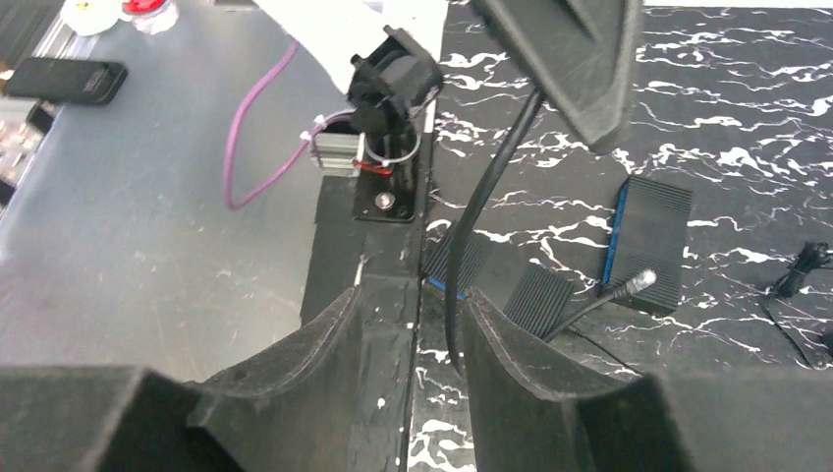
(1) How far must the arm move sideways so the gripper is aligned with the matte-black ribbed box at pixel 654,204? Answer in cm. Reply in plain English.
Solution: 25.3cm to the right, approximately.
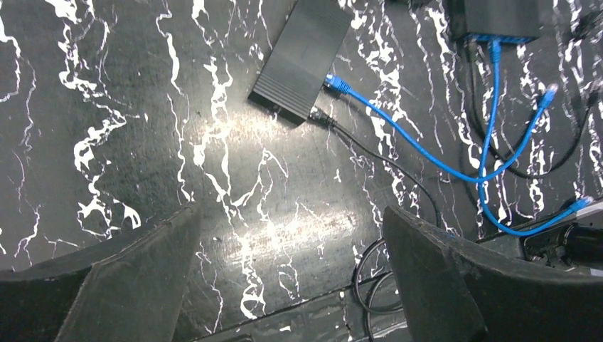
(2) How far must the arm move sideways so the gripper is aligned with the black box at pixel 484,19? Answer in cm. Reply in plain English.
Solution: 26.1cm to the right, approximately.
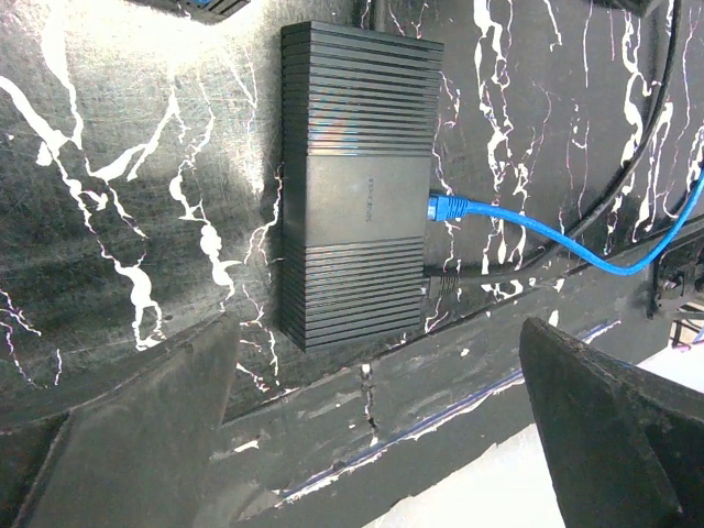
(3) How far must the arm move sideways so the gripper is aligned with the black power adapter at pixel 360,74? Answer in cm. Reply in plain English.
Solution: 0.8cm to the left, approximately.
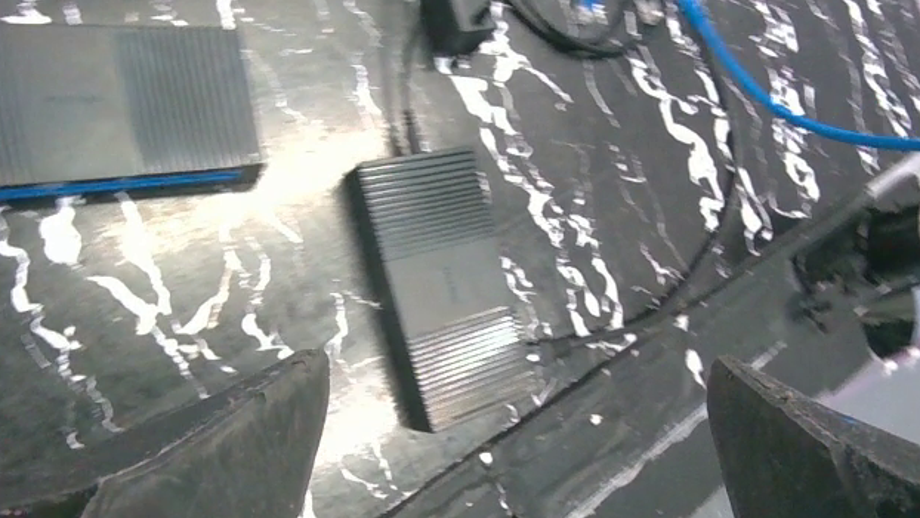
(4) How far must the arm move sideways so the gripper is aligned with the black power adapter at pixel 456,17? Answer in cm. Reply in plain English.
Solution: 3.5cm to the left, approximately.
